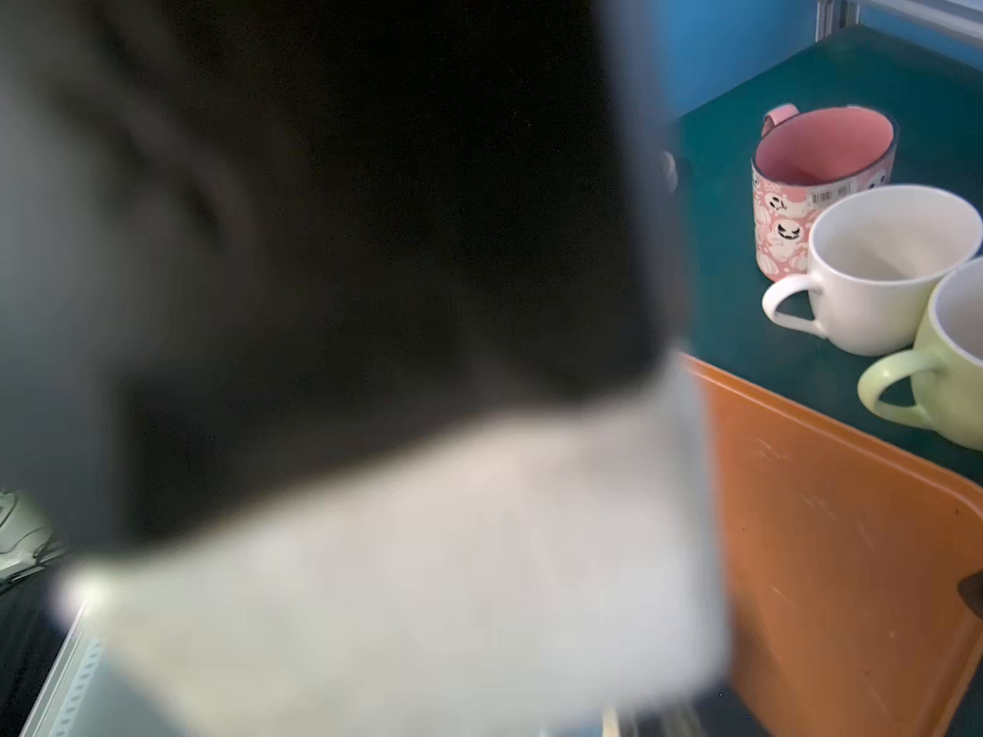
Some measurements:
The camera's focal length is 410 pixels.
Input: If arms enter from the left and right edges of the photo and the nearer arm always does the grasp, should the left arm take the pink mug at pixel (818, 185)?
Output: no
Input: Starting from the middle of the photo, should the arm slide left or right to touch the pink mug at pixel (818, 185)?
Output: right
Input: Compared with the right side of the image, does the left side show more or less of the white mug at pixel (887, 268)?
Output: less
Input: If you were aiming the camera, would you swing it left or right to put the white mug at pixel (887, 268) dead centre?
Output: right
